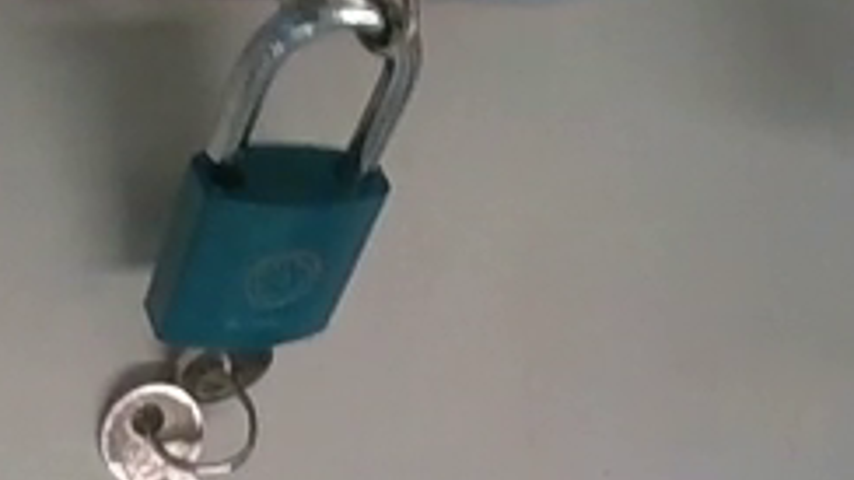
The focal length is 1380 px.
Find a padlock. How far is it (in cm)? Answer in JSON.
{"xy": [271, 218], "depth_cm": 15.6}
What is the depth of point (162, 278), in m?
0.17
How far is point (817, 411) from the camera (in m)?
0.28
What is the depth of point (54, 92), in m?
0.17
